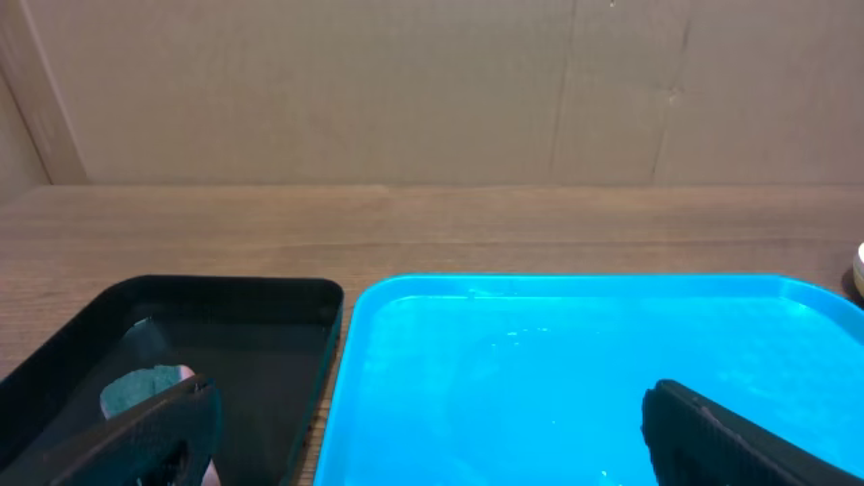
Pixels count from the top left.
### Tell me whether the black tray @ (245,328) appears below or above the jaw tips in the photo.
above

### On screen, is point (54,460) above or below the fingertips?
below

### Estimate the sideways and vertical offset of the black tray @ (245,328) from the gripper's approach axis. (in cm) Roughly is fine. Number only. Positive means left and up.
+15, -14

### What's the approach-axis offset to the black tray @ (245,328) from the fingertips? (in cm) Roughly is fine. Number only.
21

